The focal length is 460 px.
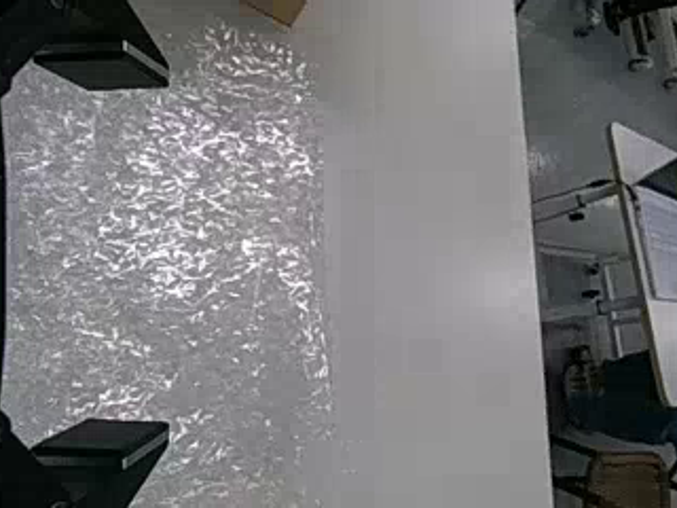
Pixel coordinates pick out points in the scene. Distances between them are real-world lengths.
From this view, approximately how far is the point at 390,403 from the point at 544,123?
2.161 meters

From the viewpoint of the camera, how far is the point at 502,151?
0.503 meters

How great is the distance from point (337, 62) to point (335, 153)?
0.299 feet

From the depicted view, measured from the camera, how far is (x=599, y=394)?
5.264ft

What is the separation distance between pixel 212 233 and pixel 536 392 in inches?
13.92

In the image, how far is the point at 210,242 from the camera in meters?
0.273

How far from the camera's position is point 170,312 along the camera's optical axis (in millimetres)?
256

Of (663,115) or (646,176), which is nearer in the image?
(646,176)

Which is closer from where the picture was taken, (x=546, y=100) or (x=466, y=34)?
(x=466, y=34)

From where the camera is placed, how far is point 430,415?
0.369 m

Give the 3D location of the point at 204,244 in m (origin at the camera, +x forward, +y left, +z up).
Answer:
(0.271, 0.075, 0.005)

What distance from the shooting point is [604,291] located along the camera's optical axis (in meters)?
1.945

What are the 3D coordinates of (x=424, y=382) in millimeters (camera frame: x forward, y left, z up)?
(374, -71, -106)

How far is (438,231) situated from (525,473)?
0.240 meters

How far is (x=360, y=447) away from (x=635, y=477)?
1.446m

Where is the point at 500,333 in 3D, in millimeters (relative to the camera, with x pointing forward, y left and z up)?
(436, -159, -78)

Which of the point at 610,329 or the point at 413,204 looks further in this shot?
the point at 610,329

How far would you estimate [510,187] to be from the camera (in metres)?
0.496

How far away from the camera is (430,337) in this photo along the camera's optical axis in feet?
1.275

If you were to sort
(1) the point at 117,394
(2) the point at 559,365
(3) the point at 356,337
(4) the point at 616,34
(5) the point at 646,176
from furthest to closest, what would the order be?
1. (4) the point at 616,34
2. (2) the point at 559,365
3. (5) the point at 646,176
4. (3) the point at 356,337
5. (1) the point at 117,394

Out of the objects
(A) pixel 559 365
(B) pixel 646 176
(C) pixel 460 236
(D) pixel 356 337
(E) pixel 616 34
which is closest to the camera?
(D) pixel 356 337

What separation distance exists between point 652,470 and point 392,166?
1.498 metres

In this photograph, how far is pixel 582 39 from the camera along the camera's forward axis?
255.1 cm
